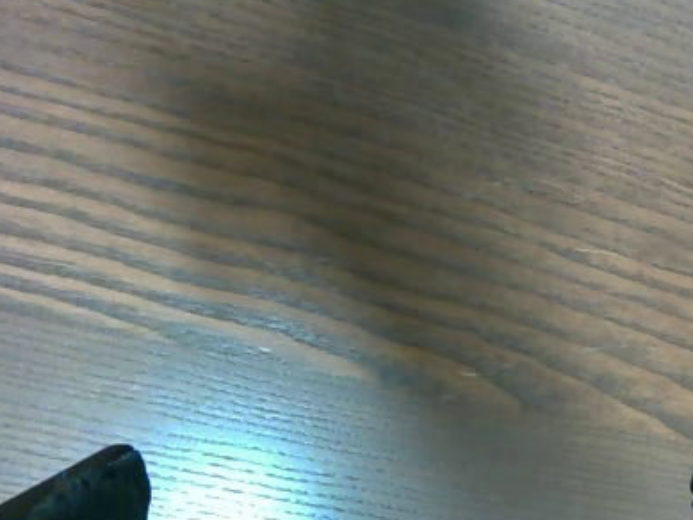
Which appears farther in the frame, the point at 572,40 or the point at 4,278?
the point at 572,40

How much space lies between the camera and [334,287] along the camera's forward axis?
0.731ft

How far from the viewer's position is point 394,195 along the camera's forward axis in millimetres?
226

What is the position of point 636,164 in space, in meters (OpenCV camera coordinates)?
(0.125, -0.041, 0.235)

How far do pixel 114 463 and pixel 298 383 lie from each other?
13.2cm

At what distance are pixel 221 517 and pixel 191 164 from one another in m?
0.13

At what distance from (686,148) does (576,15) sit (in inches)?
2.99

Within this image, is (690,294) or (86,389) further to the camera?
(690,294)

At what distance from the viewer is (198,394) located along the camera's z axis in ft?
0.71

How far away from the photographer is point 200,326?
8.59 inches

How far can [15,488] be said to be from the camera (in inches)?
8.31

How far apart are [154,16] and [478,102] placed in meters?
0.12

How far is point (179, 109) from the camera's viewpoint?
8.69 inches

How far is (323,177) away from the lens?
0.22m

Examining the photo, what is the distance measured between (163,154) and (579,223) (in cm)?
16.5

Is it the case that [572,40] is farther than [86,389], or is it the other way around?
[572,40]

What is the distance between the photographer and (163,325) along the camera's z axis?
0.713ft

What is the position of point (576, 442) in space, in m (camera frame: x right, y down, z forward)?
(0.095, 0.076, 0.228)

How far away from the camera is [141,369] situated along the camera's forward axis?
216 mm

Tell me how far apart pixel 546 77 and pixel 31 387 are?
22.6 cm

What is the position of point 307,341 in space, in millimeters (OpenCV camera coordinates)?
(-14, 30, 221)
